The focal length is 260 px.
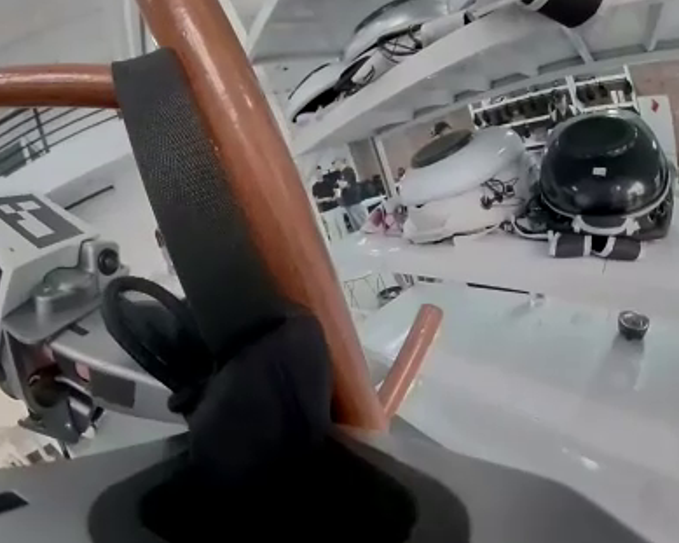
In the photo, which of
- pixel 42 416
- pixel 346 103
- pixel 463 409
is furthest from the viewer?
pixel 463 409

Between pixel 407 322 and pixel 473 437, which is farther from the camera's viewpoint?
pixel 407 322

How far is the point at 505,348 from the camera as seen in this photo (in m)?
1.058

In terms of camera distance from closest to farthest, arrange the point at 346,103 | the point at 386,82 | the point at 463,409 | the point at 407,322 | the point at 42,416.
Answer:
the point at 42,416 → the point at 386,82 → the point at 346,103 → the point at 463,409 → the point at 407,322

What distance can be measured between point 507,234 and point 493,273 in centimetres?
15.0

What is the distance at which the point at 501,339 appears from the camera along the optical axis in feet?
3.650

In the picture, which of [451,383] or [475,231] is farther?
[451,383]

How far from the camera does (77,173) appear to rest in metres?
2.661

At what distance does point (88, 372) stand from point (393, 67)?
734 millimetres

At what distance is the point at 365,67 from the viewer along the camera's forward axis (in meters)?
0.564

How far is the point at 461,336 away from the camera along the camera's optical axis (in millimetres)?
1257

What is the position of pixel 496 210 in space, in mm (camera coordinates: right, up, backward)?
(458, 178, -745)

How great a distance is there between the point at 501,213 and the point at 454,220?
15.4 centimetres

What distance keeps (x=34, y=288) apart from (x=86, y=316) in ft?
0.132

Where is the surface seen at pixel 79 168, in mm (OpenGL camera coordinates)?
(-3801, 1722, -2669)

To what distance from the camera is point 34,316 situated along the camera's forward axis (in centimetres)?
8.4

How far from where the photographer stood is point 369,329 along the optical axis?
1.618 m

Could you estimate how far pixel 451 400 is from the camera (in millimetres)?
917

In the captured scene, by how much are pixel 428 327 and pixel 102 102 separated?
0.781 feet

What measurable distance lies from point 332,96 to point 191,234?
3.843 feet

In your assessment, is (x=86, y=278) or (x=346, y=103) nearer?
(x=86, y=278)

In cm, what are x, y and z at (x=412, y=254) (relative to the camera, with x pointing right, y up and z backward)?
(25.3, 6.1, -92.7)

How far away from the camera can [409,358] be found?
0.194 meters
